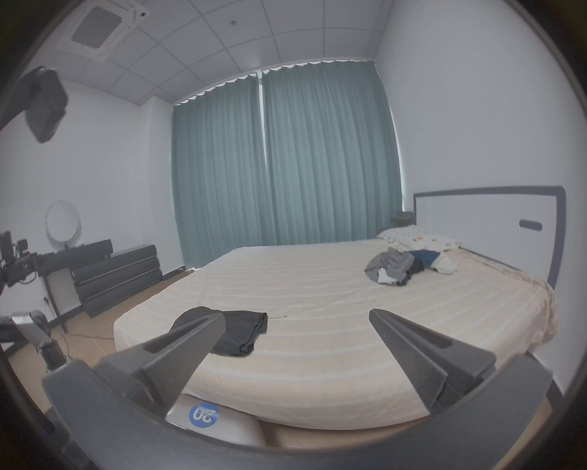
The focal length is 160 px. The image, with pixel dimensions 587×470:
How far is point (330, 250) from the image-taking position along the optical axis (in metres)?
1.33

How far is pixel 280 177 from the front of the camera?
189.0cm

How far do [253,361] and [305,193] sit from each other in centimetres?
177.5

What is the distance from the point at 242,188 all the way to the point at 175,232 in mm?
1375

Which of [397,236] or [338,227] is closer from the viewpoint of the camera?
[397,236]

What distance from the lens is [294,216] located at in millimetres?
1956

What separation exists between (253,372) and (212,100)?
119.61 inches

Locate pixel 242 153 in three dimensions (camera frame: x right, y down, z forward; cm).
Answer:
(-67.5, -108.4, 189.9)

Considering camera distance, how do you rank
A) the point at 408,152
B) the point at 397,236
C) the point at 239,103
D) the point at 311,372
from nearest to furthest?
the point at 311,372 → the point at 397,236 → the point at 408,152 → the point at 239,103

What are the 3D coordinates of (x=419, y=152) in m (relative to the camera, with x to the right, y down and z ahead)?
(1.260, -0.830, 1.212)

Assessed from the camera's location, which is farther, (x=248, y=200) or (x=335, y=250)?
(x=248, y=200)

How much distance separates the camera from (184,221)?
86.75 inches

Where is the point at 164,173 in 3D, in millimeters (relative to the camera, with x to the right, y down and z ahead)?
(-2013, -957, 1941)

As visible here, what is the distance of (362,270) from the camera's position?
0.85 meters

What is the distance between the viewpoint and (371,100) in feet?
5.02

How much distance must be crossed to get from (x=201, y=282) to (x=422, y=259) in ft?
4.17

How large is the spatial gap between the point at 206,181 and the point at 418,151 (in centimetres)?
264.9

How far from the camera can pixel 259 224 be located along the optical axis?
204.5 centimetres

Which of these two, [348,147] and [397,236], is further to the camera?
[348,147]

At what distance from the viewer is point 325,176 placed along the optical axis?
181.2 centimetres

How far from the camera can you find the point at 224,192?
203.5 cm

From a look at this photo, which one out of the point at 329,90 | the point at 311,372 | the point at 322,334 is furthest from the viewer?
the point at 329,90

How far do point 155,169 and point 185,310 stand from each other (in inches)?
94.07
